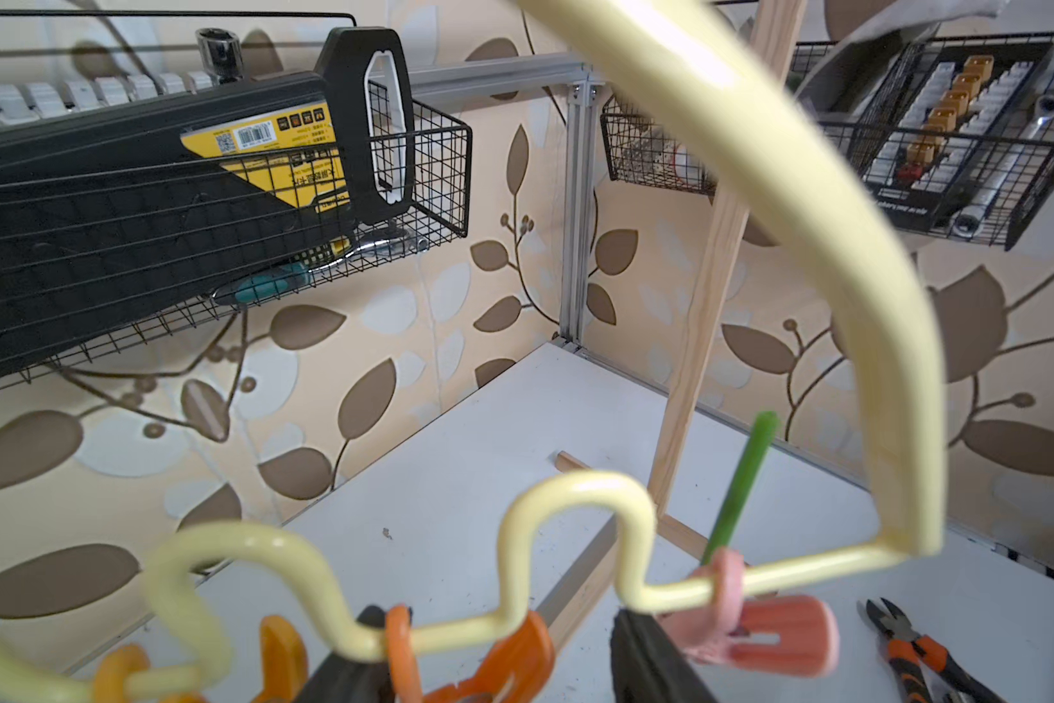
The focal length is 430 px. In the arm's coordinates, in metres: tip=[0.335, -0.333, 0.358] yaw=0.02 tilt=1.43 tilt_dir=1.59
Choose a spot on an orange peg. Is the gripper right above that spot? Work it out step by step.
Orange peg: at (485, 674)
Spot straight below the gripper: (507, 627)
Gap right in the image: about -0.005 m
Gap up in the image: about -0.004 m
Image right, in the arm's axes = (cos(yaw), sin(yaw)) = (cos(0.02), sin(0.02)) = (1.000, 0.020)
Image up, in the arm's axes = (-sin(yaw), cos(yaw)) = (-0.020, 1.000)
Move = gap right * image right + gap up * image up = -0.005 * (1.000, 0.020) + (-0.004) * (-0.020, 1.000) = (-0.005, -0.004) m
New position = tip + move = (0.335, -0.333) + (-0.005, -0.004) = (0.330, -0.337) m
Distance to move = sqrt((-0.005)^2 + (-0.004)^2) = 0.006 m
Lined up (within 0.02 m)? 0.006 < 0.02, so yes
